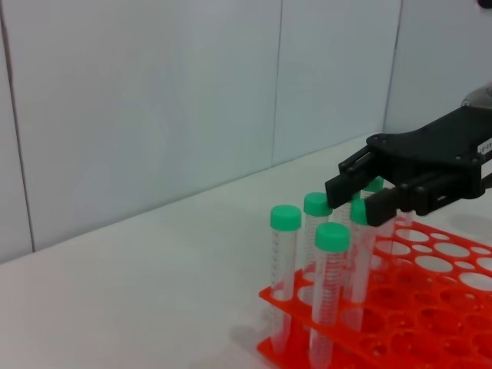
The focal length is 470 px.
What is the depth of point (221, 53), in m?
0.61
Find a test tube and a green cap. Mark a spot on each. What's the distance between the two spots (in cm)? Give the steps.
Test tube: at (284, 215), depth ≈ 30.9 cm
Green cap: at (332, 234), depth ≈ 28.6 cm
Gap in the image plane ≈ 2.9 cm
Depth gap = 30.9 − 28.6 = 2.3 cm
Straight-line distance = √(gap in the image plane² + depth gap²) = √(2.9² + 2.3²) = 3.7 cm
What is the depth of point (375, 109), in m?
0.96
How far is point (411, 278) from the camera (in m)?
0.37
